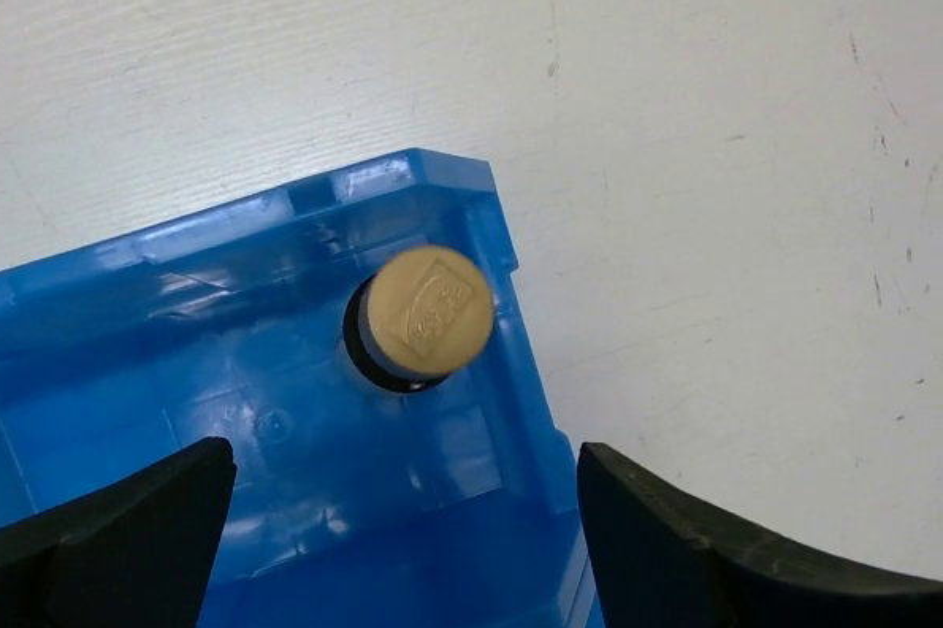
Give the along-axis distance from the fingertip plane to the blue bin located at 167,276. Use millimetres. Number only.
61

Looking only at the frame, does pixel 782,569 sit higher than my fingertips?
no

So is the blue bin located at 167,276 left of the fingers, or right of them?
left

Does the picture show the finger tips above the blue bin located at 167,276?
no

